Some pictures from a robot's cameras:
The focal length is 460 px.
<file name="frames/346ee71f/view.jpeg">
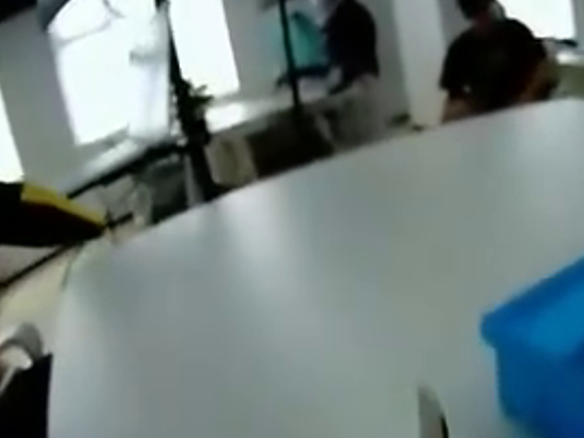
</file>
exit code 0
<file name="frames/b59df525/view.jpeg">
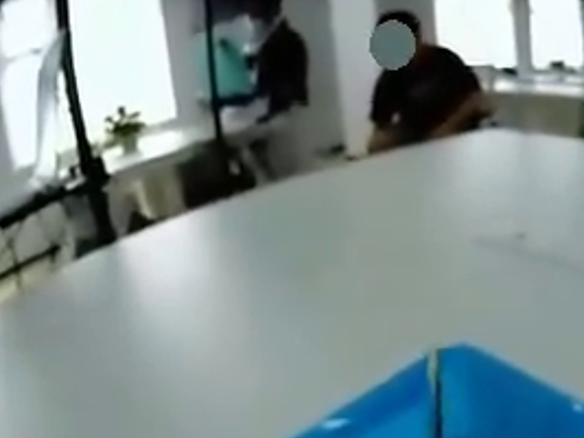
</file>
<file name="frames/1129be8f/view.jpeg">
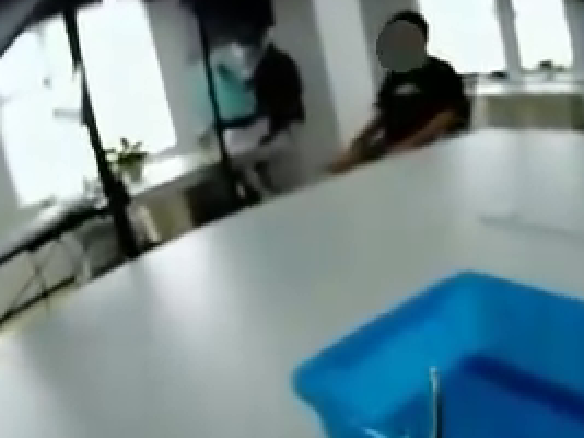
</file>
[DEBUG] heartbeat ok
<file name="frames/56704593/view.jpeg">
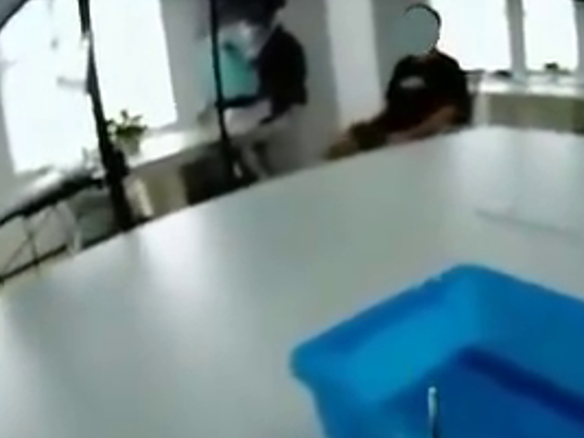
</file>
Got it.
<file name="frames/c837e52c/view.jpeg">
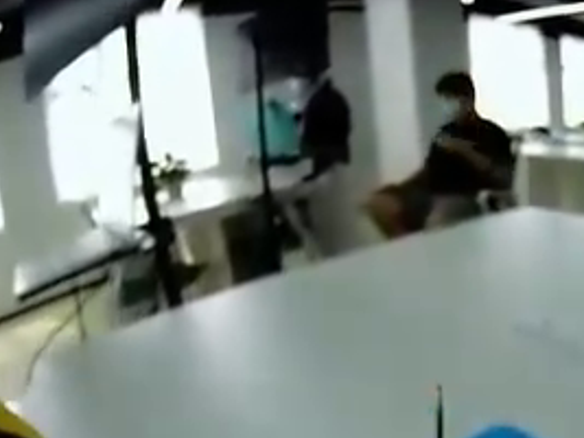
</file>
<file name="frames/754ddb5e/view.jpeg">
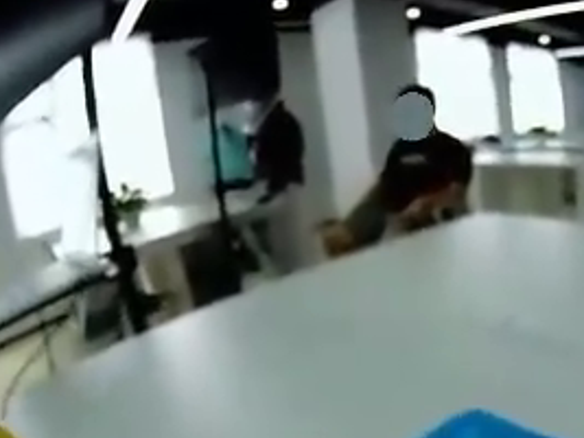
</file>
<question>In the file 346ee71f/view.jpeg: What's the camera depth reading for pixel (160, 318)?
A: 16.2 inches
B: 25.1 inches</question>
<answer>A</answer>
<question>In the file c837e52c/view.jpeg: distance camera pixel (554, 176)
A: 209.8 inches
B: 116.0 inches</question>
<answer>B</answer>
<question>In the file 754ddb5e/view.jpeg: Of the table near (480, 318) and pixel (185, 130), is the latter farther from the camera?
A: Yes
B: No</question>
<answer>A</answer>
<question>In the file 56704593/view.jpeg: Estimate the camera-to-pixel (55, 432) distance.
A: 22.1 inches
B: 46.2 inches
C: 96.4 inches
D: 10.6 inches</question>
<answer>D</answer>
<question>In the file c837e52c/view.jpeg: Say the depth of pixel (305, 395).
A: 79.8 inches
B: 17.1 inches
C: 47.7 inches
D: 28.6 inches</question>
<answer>B</answer>
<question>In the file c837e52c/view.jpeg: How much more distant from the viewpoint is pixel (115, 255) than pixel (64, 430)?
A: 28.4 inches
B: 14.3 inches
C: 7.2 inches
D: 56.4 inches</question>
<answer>B</answer>
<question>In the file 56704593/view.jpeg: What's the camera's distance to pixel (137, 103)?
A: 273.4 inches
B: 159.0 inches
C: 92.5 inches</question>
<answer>B</answer>
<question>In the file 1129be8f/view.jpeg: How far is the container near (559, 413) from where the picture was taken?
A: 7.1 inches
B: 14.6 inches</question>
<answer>A</answer>
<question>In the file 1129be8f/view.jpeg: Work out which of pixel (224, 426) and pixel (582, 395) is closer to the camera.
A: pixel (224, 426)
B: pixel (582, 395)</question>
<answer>B</answer>
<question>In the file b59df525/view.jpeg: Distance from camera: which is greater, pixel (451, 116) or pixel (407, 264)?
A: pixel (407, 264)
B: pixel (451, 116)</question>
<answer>B</answer>
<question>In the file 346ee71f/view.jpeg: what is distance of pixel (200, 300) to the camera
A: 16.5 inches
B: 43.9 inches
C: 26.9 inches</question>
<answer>A</answer>
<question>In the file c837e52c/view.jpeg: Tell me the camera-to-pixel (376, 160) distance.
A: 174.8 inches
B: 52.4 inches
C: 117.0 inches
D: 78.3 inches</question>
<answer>A</answer>
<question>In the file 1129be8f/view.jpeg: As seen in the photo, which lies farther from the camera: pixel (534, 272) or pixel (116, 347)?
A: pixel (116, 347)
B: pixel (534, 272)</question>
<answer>A</answer>
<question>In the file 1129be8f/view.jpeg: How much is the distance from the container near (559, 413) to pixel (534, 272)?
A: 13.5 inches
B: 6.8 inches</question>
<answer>B</answer>
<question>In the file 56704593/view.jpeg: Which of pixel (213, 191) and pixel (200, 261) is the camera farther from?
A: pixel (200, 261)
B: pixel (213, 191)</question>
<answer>B</answer>
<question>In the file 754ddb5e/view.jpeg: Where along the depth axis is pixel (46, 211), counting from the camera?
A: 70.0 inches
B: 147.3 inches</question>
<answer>B</answer>
